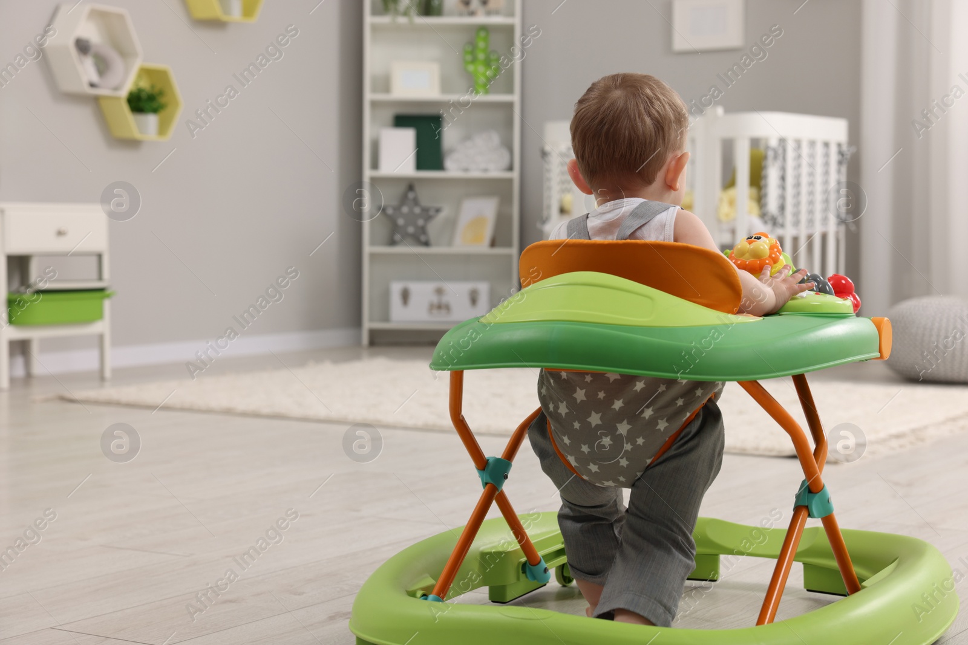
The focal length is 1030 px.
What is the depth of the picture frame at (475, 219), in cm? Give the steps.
Opposite edges: (475, 197), (475, 246)
Actual size ≈ 23.7 cm
Size in the image = 246 − 197 = 49 px
Depth = focal length × actual size ÷ size in the image = 1030 × 23.7 ÷ 49 = 498.2 cm
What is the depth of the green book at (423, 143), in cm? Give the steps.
Opposite edges: (418, 114), (418, 170)
Actual size ≈ 26.4 cm
Size in the image = 170 − 114 = 56 px
Depth = focal length × actual size ÷ size in the image = 1030 × 26.4 ÷ 56 = 485.6 cm
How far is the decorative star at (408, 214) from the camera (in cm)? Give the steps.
Opposite edges: (410, 182), (410, 245)
Actual size ≈ 30.0 cm
Size in the image = 245 − 182 = 63 px
Depth = focal length × actual size ÷ size in the image = 1030 × 30.0 ÷ 63 = 490.5 cm
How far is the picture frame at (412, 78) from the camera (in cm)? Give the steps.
Opposite edges: (390, 78), (440, 78)
Actual size ≈ 23.5 cm
Size in the image = 440 − 390 = 50 px
Depth = focal length × actual size ÷ size in the image = 1030 × 23.5 ÷ 50 = 484.1 cm
